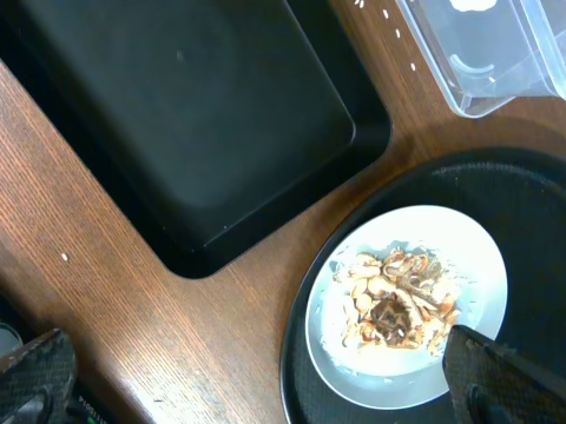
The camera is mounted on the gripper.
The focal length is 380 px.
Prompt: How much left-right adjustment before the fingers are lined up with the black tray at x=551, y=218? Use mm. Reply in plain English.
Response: 271 mm right to line up with the black tray at x=551, y=218.

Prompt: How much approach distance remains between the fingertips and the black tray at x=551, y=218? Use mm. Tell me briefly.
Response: Still 248 mm.

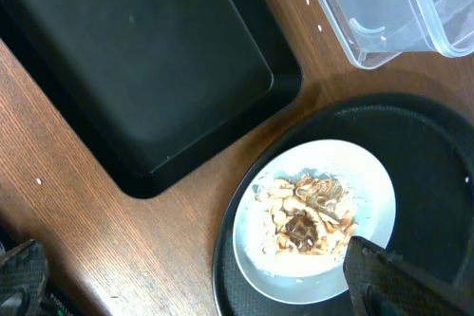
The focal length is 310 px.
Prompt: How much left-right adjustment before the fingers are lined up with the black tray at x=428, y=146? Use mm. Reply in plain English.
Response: 267 mm right to line up with the black tray at x=428, y=146.

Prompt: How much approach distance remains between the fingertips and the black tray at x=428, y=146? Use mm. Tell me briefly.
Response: Still 249 mm.

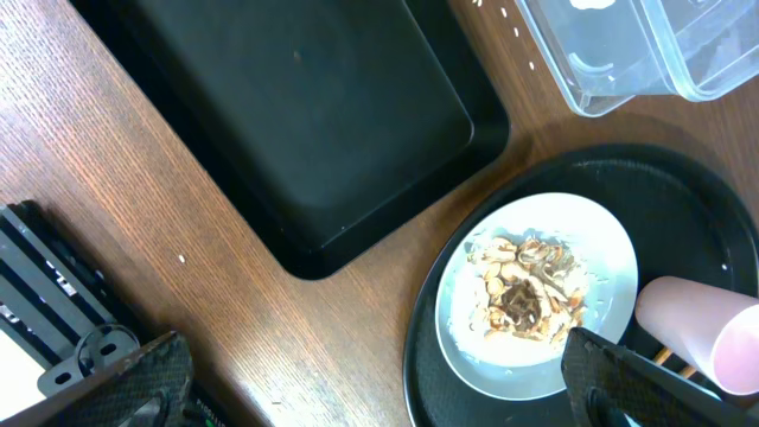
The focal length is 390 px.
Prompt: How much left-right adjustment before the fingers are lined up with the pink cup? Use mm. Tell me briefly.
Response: 254 mm right to line up with the pink cup.

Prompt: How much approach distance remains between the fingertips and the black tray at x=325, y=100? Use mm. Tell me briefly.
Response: Still 219 mm.

